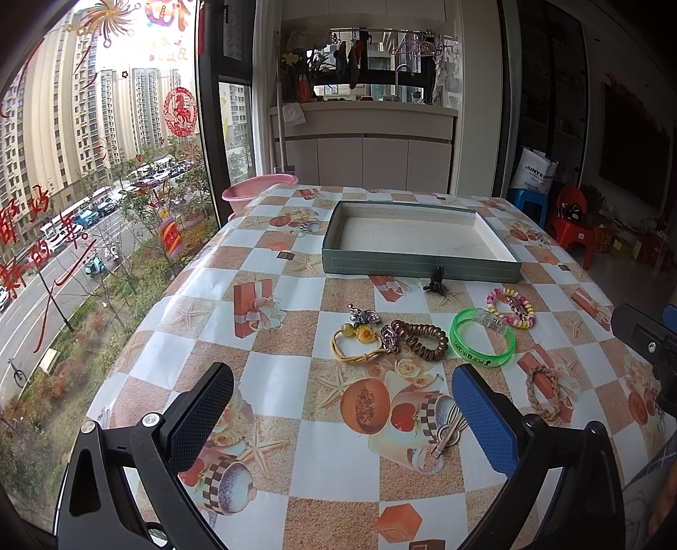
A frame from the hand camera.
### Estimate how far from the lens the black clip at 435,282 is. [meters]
As far as I can tell, the black clip at 435,282 is 0.313 m from the camera.

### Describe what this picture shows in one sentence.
A two-jawed gripper reaches over a table with a checked, patterned cloth, where bracelets, hair ties and an empty tray lie beside a window overlooking a street.

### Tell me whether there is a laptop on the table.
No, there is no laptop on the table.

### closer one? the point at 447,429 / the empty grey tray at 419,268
Between the point at 447,429 and the empty grey tray at 419,268, the one more in the foreground is the point at 447,429.

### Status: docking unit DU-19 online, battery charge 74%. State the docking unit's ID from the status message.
DU-19

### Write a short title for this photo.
Colourful bracelets and an empty tray on a table by the window.

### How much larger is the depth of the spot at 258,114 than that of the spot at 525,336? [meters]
The depth offset of the spot at 258,114 relative to the spot at 525,336 is 1.072 m.

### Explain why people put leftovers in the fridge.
The cold slows the growth of bacteria, so the food stays safe to eat for longer.

